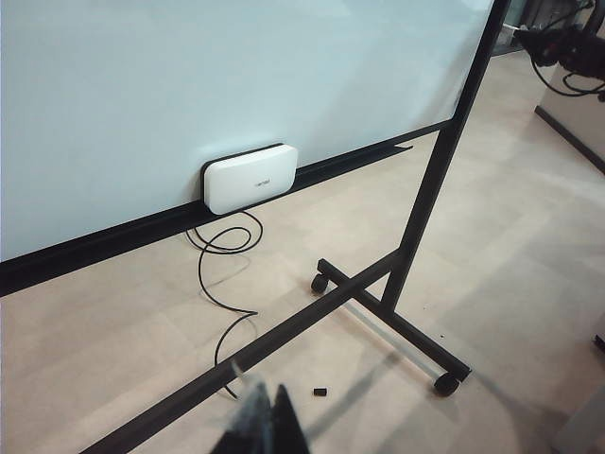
forward reach from the jaw tips to the whiteboard at x=127, y=94 ... 31.5 cm
gripper-frame in-plane gripper move to the whiteboard at x=127, y=94 ... left: 15.2 cm, up: 0.0 cm
